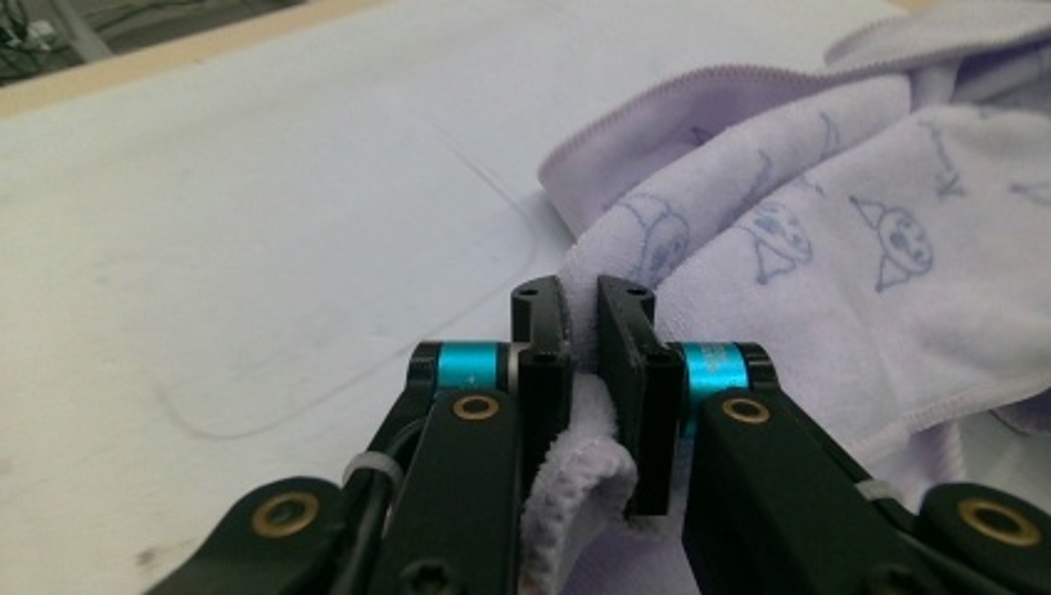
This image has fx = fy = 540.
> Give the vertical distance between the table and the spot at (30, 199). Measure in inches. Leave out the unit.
0
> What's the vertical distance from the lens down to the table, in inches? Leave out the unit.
6
